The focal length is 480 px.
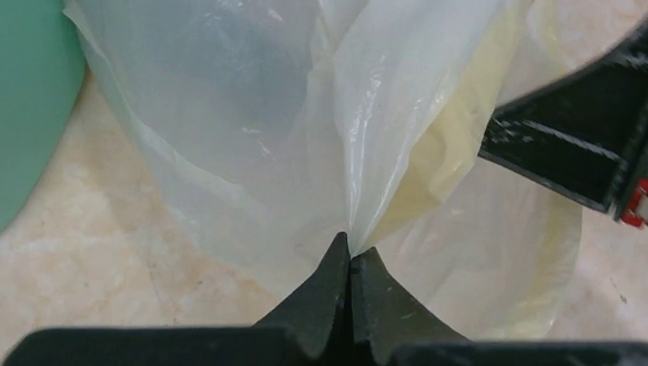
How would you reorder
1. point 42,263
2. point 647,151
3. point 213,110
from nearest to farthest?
point 647,151 → point 213,110 → point 42,263

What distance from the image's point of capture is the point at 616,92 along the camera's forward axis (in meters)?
0.187

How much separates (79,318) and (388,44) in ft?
0.912

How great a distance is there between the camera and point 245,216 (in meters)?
0.270

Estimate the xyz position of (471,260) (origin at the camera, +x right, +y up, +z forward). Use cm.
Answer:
(11.1, -5.8, 35.4)

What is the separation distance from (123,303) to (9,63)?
0.156 meters

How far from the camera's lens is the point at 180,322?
0.318m

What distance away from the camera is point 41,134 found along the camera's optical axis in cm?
31.8

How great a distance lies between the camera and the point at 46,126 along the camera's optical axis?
0.319 meters

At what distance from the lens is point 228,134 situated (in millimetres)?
260

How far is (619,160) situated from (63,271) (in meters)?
0.324

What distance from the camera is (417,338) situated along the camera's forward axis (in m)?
0.075

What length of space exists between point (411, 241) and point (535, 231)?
0.103m

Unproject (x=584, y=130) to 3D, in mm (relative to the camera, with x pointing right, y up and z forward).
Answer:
(111, 23, 198)

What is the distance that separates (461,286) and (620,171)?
0.181 metres

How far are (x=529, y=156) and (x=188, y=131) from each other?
0.178 metres

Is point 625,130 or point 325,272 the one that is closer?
point 325,272

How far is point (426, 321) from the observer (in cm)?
8.2

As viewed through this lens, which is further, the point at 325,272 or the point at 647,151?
the point at 647,151

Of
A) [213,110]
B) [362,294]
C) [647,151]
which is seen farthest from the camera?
[213,110]

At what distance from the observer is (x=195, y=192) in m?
0.275

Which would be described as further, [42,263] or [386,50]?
[42,263]

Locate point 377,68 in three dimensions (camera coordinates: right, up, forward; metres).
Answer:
(0.015, 0.031, 0.130)
